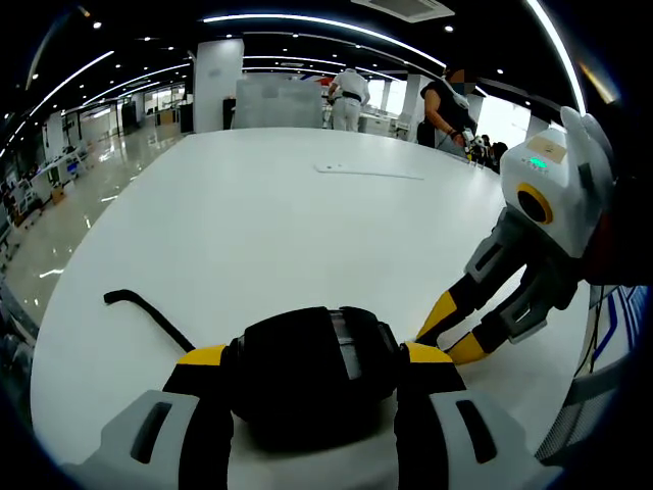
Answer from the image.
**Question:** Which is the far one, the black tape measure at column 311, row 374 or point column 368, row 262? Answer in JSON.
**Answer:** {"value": "point column 368, row 262"}

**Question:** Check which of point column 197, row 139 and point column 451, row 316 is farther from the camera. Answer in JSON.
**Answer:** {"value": "point column 197, row 139"}

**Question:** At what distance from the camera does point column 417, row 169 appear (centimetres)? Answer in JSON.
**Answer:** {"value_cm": 62.2}

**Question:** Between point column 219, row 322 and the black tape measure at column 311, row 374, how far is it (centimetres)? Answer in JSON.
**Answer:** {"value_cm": 12.7}

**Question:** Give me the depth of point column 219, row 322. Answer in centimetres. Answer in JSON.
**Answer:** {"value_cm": 16.3}

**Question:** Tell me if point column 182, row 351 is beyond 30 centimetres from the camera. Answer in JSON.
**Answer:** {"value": false}

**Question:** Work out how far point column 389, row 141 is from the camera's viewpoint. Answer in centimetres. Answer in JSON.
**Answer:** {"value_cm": 100.3}

